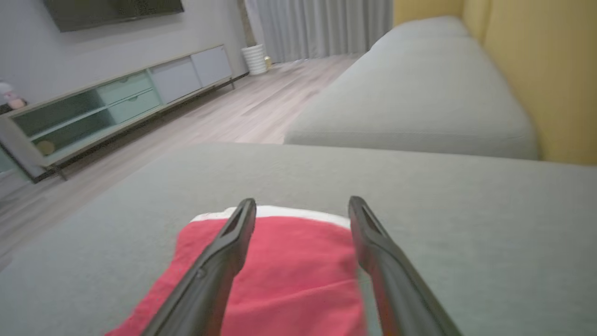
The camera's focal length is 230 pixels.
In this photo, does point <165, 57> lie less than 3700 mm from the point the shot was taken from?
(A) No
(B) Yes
(B)
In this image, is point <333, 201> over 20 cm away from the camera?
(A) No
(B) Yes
(B)
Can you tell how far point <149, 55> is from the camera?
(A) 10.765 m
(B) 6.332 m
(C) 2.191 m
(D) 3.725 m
(C)
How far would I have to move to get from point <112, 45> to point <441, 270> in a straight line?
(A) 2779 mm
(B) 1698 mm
(A)
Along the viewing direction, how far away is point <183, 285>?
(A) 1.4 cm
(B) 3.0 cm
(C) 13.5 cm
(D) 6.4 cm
(D)
